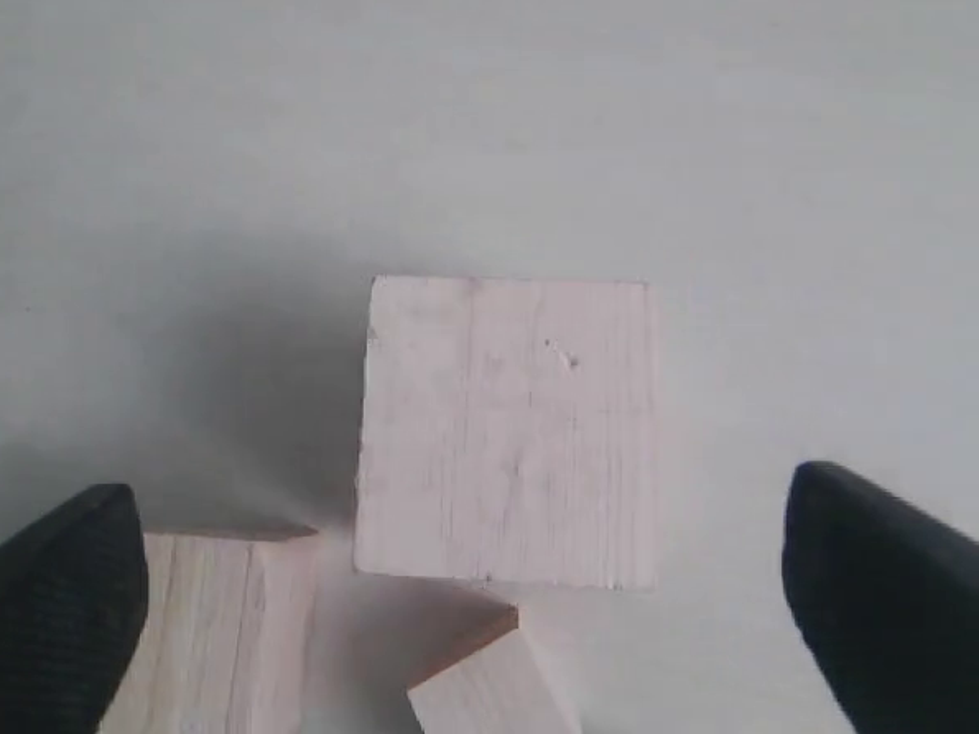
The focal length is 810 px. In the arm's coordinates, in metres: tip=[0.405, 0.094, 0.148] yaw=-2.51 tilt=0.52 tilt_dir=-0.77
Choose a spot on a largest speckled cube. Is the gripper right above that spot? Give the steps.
Largest speckled cube: at (505, 430)
Where the gripper would land: (481, 493)
Error right in the image ≈ 0.005 m
Error up in the image ≈ 0.016 m
Image right, in the arm's axes = (cos(yaw), sin(yaw)) = (cos(-2.51), sin(-2.51)) = (-0.807, -0.590)
Image up, in the arm's axes = (-sin(yaw), cos(yaw)) = (0.590, -0.807)
Move = error right × image right + error up × image up = 0.005 × (-0.807, -0.590) + 0.016 × (0.590, -0.807) = (0.005, -0.016) m
New position = tip + move = (0.405, 0.094) + (0.005, -0.016) = (0.410, 0.078) m
Length of the move = √(0.005² + (-0.016)²) = 0.017 m
Lined up (within 0.02 m)? 0.017 < 0.02, so yes
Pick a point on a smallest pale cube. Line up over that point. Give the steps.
Smallest pale cube: at (494, 693)
Where the gripper would land: (481, 493)
Error right in the image ≈ 0.002 m
Error up in the image ≈ -0.061 m
Image right, in the arm's axes = (cos(yaw), sin(yaw)) = (cos(-2.51), sin(-2.51)) = (-0.807, -0.590)
Image up, in the arm's axes = (-sin(yaw), cos(yaw)) = (0.590, -0.807)
Move = error right × image right + error up × image up = 0.002 × (-0.807, -0.590) + (-0.061) × (0.590, -0.807) = (-0.038, 0.048) m
New position = tip + move = (0.405, 0.094) + (-0.038, 0.048) = (0.367, 0.142) m
Length of the move = √((-0.038)² + 0.048²) = 0.061 m
Lined up to begin with (within 0.02 m)? 0.061 ≥ 0.02, so no
